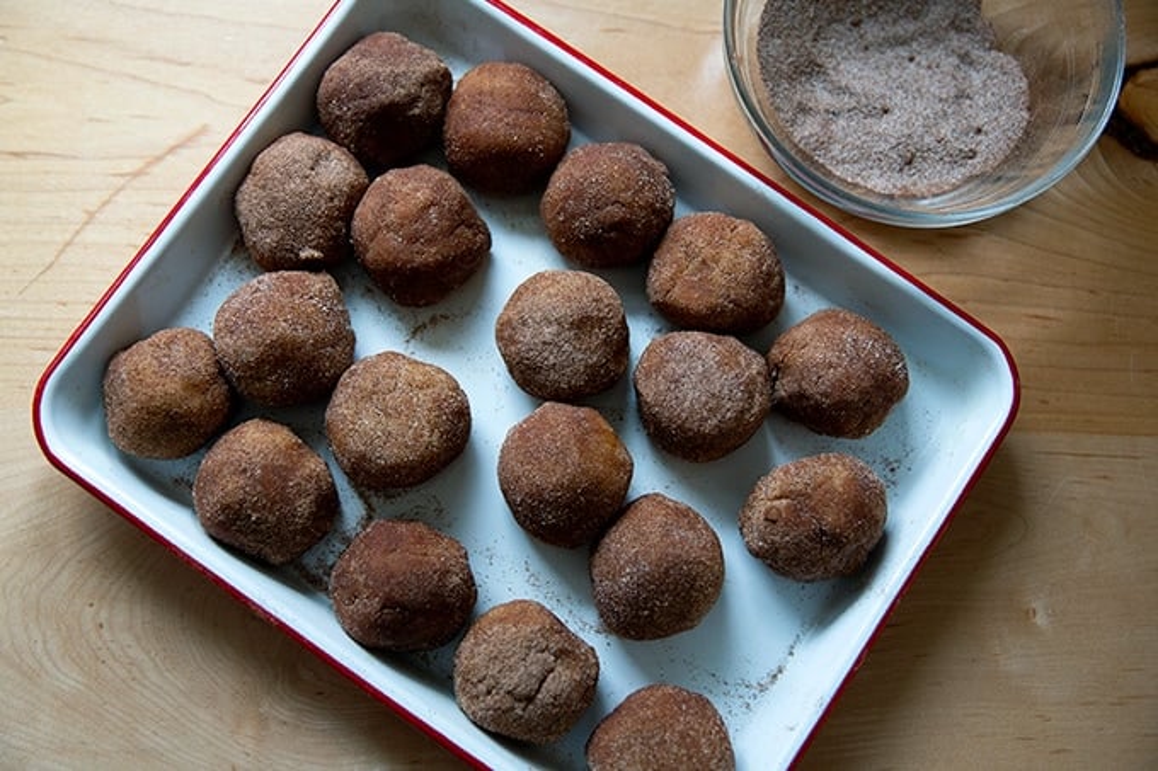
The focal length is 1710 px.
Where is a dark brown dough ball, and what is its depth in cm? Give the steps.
Position in the image: (814, 516)
Opposite edges: (745, 538), (884, 496)
Size in pixels = sqrt((884 - 745)^2 + (538 - 496)^2) = 145 px
Physical size ≈ 4.2 cm
Depth = focal length * physical size / size in pixels = 1710 * 4.2 / 145 = 49.5 cm
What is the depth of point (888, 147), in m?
0.532
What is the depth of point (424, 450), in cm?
49.3
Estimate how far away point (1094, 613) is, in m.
0.521
